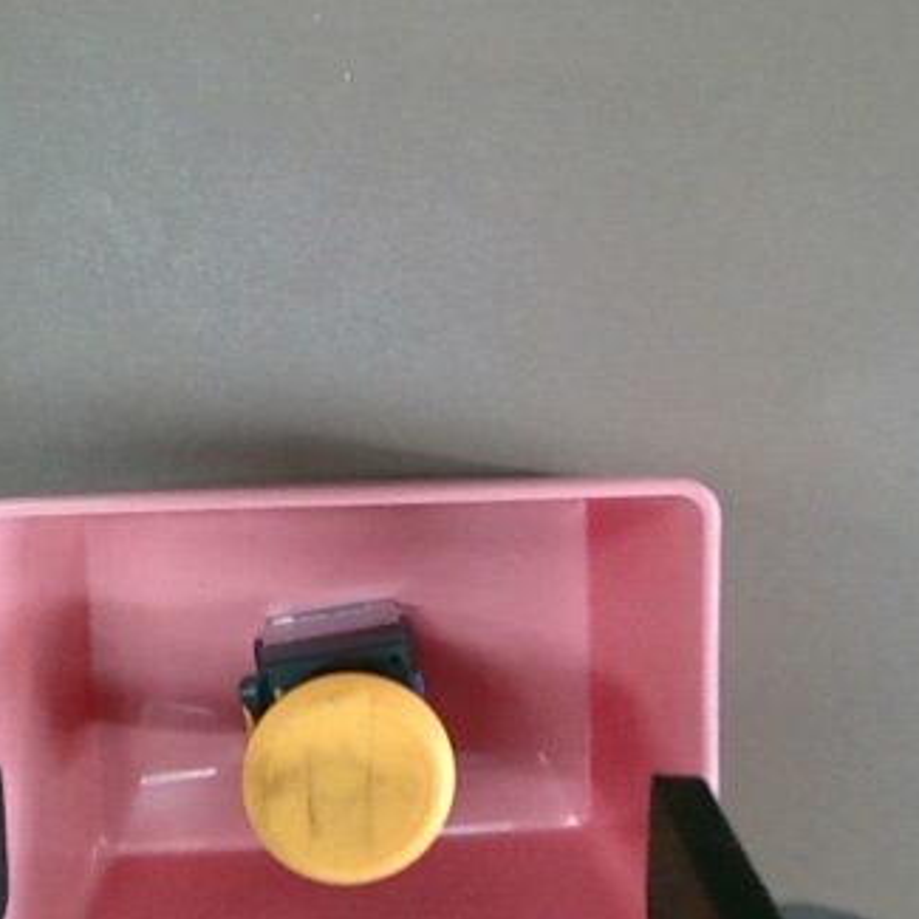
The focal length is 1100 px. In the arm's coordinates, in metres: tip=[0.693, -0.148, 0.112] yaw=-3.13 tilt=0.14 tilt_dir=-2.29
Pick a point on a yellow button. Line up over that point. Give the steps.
Yellow button: at (346, 781)
Going straight down, the gripper lands at: (329, 728)
Offset right in the image ≈ 0.003 m
Offset up in the image ≈ -0.009 m
Image right, in the arm's axes = (cos(yaw), sin(yaw)) = (cos(-3.13), sin(-3.13)) = (-1.000, -0.012)
Image up, in the arm's axes = (-sin(yaw), cos(yaw)) = (0.012, -1.000)
Move = offset right · image right + offset up · image up = 0.003 · (-1.000, -0.012) + (-0.009) · (0.012, -1.000) = (-0.003, 0.009) m
Target = tip + move = (0.693, -0.148) + (-0.003, 0.009) = (0.690, -0.139) m
Distance to move = √((-0.003)² + 0.009²) = 0.009 m
Lined up before the move (within 0.02 m)? 0.009 < 0.02, so yes
